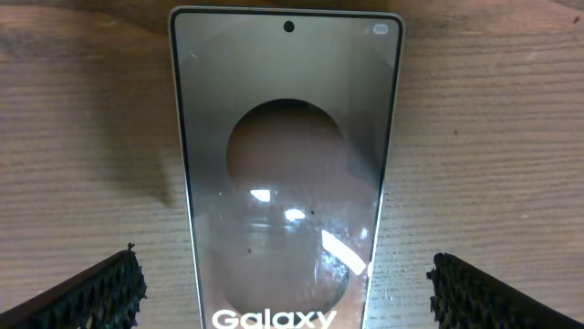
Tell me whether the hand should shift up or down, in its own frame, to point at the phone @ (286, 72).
You'd move up.
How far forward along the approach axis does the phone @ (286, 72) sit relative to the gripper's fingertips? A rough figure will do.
I'd say 3 cm.
